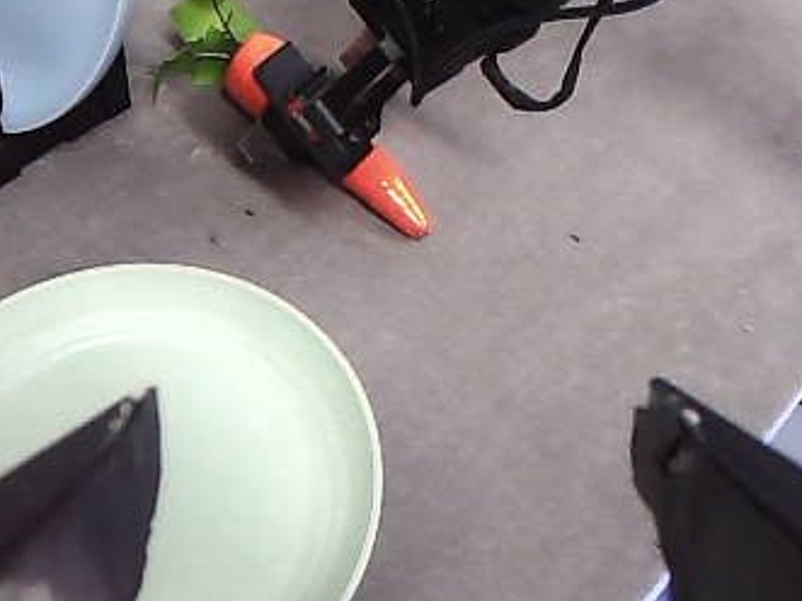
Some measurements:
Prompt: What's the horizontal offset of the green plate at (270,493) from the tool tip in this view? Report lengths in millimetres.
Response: 54 to the left

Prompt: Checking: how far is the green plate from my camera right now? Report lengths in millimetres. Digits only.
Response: 449

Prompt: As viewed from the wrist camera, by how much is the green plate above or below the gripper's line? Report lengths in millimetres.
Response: 198 down

